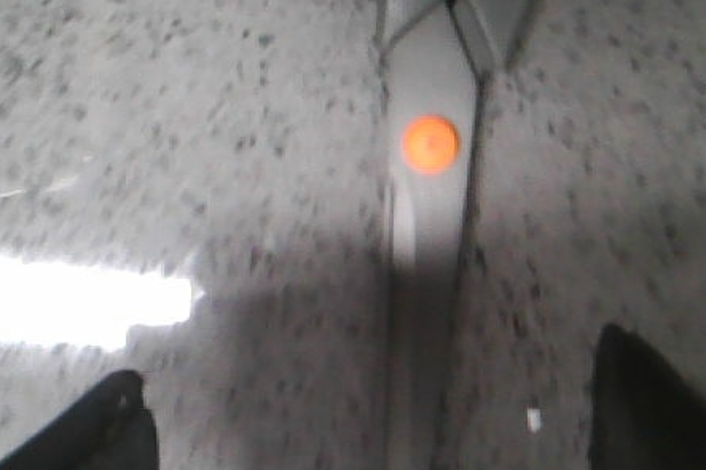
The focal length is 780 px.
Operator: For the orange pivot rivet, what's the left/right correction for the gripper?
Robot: Right: 0.8 cm
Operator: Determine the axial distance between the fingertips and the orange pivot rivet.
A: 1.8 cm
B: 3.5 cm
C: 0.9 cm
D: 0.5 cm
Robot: B
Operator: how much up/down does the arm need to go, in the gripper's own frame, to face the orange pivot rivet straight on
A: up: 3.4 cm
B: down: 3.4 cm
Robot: A
